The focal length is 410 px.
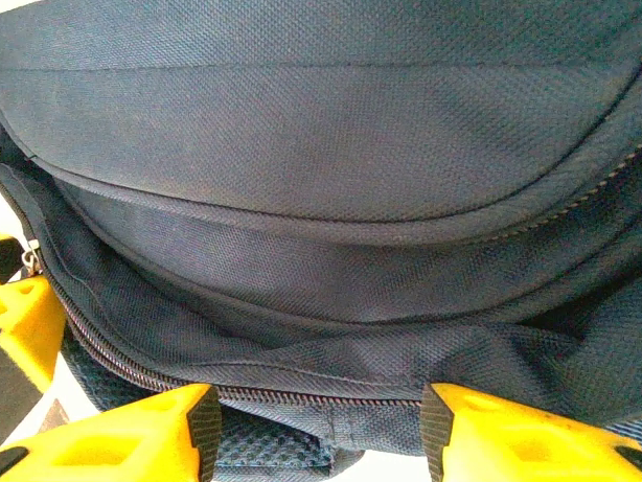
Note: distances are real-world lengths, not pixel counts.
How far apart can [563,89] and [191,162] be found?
0.08 m

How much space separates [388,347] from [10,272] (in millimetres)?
164

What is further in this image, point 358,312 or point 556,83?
point 358,312

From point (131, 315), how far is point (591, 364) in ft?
0.42

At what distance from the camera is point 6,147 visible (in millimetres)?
179

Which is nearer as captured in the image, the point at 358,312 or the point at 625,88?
the point at 625,88

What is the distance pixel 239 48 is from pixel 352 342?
75 mm

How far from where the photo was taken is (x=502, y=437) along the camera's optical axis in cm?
6.8

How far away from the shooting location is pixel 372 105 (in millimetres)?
83

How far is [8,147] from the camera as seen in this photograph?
0.18 metres

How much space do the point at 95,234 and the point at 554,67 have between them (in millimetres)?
158

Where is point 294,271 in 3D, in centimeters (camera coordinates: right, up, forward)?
(-0.7, -0.8, 11.1)

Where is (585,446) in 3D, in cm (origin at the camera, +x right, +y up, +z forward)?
(4.1, -3.2, 6.3)

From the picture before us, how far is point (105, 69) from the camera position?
115 mm

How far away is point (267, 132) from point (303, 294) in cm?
4.4

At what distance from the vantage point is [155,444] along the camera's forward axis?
64mm

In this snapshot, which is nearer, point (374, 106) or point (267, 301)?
point (374, 106)

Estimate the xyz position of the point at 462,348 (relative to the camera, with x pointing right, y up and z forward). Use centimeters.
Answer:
(3.3, -2.5, 9.5)

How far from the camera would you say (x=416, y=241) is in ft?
0.29

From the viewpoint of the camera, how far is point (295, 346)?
0.11 m

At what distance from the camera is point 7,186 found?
169mm
